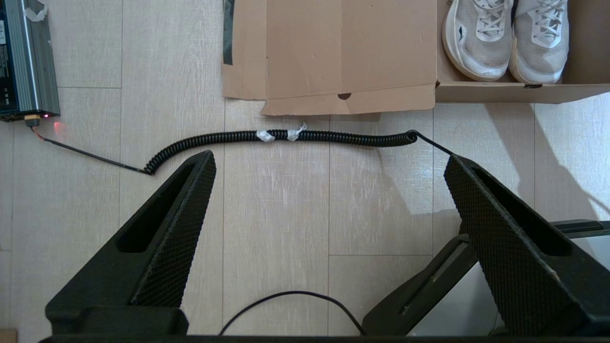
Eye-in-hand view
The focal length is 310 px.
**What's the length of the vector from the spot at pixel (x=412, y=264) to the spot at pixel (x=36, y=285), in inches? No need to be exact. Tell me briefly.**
Close to 30 inches.

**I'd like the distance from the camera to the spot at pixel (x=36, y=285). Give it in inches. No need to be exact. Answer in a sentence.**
That's 24 inches.

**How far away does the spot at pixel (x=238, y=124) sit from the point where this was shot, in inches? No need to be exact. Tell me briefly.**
Maybe 24 inches.

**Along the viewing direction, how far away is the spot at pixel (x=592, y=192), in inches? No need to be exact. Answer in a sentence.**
The camera is 24 inches from the spot at pixel (x=592, y=192).

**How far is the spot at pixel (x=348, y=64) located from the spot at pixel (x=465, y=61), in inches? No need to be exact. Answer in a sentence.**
It's about 9 inches.

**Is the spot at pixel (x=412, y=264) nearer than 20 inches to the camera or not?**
No.

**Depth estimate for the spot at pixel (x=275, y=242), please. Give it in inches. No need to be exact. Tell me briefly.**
About 24 inches.

